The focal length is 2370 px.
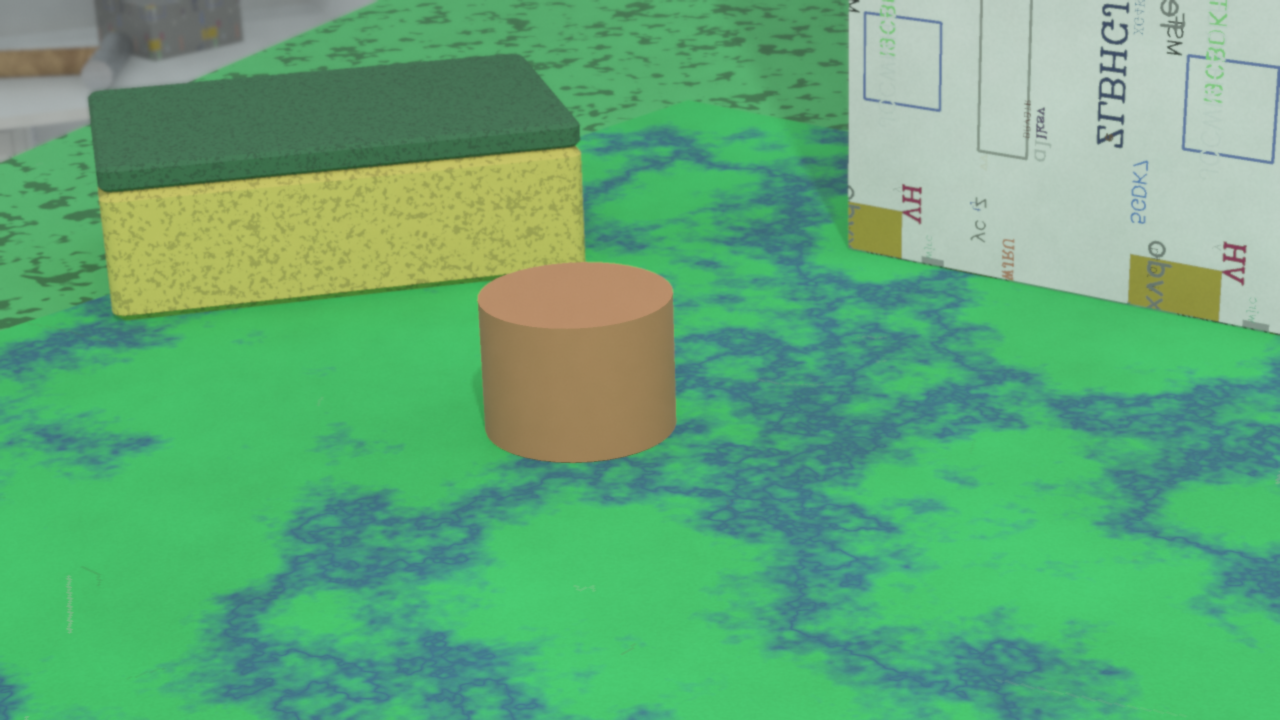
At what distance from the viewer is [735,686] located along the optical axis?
376 mm

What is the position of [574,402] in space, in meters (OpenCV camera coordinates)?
(-0.013, 0.008, 0.454)

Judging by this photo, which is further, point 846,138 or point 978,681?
point 846,138

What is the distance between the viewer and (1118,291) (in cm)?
53.1

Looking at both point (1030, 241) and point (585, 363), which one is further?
point (1030, 241)

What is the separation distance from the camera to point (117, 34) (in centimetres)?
213.2

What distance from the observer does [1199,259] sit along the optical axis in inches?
20.32

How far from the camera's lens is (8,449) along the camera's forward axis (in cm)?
47.4

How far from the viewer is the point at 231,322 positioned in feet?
1.767

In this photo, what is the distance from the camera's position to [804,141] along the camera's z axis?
661mm

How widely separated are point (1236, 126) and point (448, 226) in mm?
178

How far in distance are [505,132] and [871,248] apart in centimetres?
9.3

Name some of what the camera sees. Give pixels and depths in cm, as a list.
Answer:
- sponge [333, 183]: 54.0 cm

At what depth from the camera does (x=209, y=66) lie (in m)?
2.120

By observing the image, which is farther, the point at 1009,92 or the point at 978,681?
the point at 1009,92

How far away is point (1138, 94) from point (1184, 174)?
2.0 centimetres

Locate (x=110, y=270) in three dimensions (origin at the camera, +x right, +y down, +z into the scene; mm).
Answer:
(-120, -20, 536)

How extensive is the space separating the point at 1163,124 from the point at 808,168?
0.142 meters
